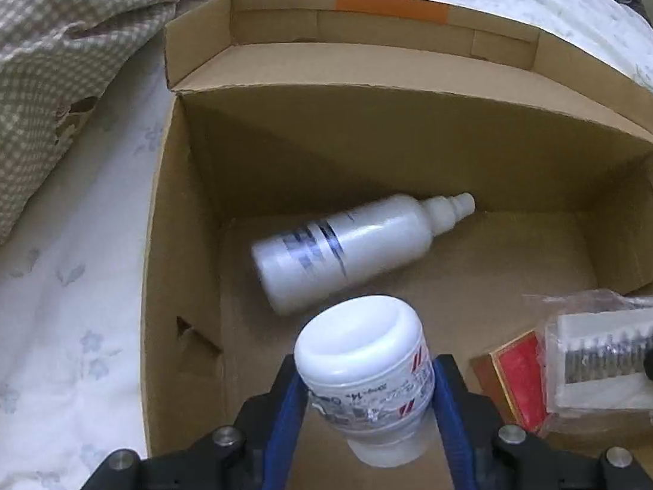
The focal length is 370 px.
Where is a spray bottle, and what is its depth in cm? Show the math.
Location: (348, 246)
Endpoints: (354, 208), (380, 275)
Apparent size = sqrt((380 - 354)^2 + (275 - 208)^2) = 72 px
Physical size ≈ 3.8 cm
Distance = focal length * physical size / apparent size = 370 * 3.8 / 72 = 19.5 cm
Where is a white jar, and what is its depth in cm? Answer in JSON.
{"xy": [362, 361], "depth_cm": 9.2}
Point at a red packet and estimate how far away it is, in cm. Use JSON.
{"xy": [516, 380], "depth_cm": 18.3}
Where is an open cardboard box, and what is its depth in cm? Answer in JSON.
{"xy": [170, 235], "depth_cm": 11.5}
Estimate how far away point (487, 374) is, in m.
0.193
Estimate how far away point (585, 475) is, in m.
0.062
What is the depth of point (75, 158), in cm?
19.9
